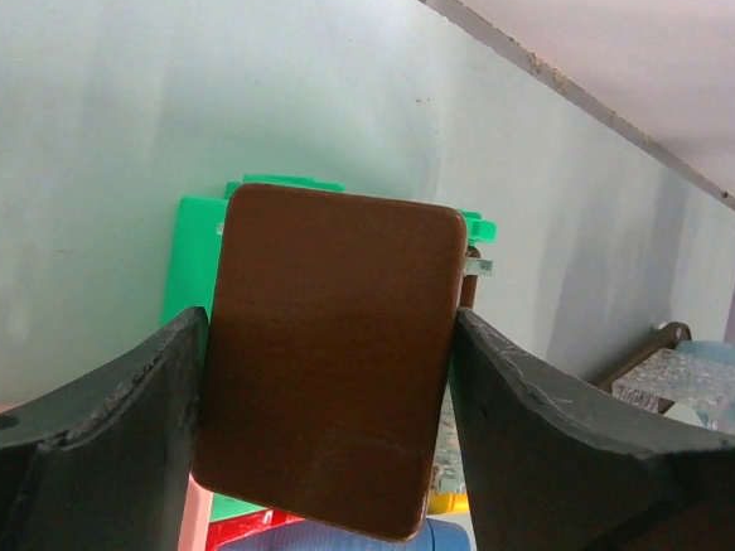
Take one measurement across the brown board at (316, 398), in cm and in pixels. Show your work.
True span ≈ 7.7 cm
Edges: (295, 515), (355, 195)
Apparent span = √((355 − 295)² + (515 − 195)²) = 326 px
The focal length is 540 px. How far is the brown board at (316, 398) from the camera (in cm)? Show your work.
Distance = focal length × true span / apparent span = 540 × 7.7 / 326 = 12.8 cm
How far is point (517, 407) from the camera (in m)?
0.088
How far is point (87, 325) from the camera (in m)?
0.228
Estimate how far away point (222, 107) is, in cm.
25.3
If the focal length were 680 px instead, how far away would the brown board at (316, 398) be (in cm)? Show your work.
Distance = focal length × true span / apparent span = 680 × 7.7 / 326 = 16.1 cm
